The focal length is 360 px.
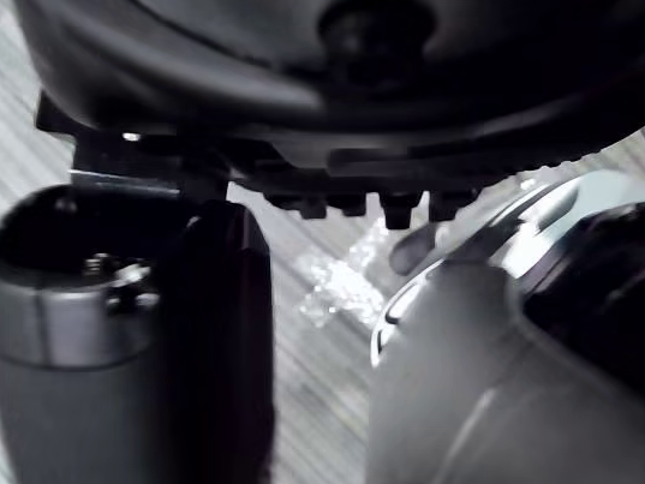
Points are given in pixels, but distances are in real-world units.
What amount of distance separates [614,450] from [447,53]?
92mm

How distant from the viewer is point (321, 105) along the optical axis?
0.06m

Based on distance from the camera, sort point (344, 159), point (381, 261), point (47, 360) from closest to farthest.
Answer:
point (47, 360) < point (344, 159) < point (381, 261)

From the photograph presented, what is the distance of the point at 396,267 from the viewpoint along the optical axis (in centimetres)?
65.1

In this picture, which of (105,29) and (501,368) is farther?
(501,368)

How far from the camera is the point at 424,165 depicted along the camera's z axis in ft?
0.23

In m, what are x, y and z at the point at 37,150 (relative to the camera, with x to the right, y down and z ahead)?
(-0.563, -0.181, 0.740)

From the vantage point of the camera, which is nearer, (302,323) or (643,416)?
(643,416)

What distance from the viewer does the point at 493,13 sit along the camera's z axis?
4.7 cm

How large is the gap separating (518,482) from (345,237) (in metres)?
0.59

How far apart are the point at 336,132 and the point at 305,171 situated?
0.01 m

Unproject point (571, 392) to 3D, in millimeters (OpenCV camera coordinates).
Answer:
(71, 43, 100)

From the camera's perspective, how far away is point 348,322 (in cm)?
72.3

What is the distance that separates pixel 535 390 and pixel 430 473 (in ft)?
0.16

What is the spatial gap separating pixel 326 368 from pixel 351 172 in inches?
29.06

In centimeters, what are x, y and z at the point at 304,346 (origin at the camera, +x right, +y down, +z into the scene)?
(-3.7, 21.7, 75.0)

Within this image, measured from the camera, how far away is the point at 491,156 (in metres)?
0.07

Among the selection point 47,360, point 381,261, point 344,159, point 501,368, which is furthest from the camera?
point 381,261

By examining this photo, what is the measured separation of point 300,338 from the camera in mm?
748

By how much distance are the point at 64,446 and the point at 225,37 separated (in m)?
0.08

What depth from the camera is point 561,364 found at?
0.11m

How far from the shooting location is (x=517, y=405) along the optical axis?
0.371 feet

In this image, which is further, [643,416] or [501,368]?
[501,368]
